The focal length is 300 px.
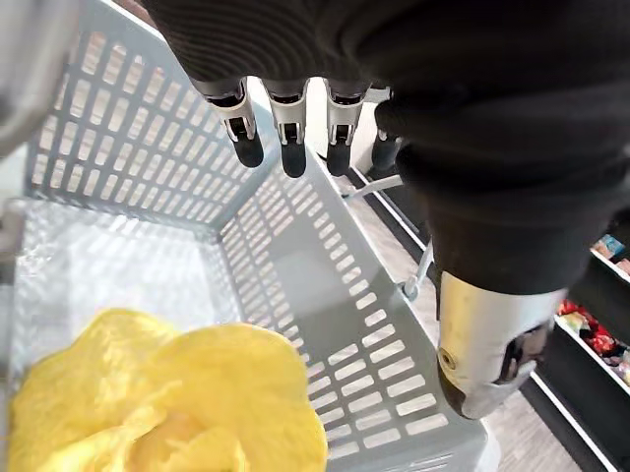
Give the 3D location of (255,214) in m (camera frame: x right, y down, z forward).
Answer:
(-0.084, -0.038, 0.368)

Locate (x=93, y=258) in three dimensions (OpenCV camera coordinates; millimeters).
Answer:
(-211, 12, 273)

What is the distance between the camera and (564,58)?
4.9 cm

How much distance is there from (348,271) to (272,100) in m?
0.174

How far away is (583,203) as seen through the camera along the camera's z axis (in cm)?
6.6

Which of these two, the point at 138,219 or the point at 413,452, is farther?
the point at 138,219

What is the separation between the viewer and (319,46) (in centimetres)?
6.5

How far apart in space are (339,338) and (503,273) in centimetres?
19.9

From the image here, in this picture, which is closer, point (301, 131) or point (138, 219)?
point (301, 131)

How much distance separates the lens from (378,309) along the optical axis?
0.245 meters

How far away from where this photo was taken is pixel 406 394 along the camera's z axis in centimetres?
22.1

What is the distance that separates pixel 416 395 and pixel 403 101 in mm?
213

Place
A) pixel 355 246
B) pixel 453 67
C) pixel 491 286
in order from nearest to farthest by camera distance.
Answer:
pixel 453 67 < pixel 491 286 < pixel 355 246

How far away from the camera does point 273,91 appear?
11.3 cm

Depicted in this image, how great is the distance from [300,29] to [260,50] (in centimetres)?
1.3

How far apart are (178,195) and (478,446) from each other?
0.355 metres

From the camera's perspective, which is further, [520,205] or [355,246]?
[355,246]

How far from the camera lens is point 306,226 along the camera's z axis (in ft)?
1.024

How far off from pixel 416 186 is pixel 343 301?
0.202 meters

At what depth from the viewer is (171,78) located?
249mm

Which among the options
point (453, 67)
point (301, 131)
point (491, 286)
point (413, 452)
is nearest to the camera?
point (453, 67)

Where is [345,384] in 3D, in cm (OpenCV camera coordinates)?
(1.9, 12.0, 25.5)

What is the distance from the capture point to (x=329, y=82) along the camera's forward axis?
4.04 inches
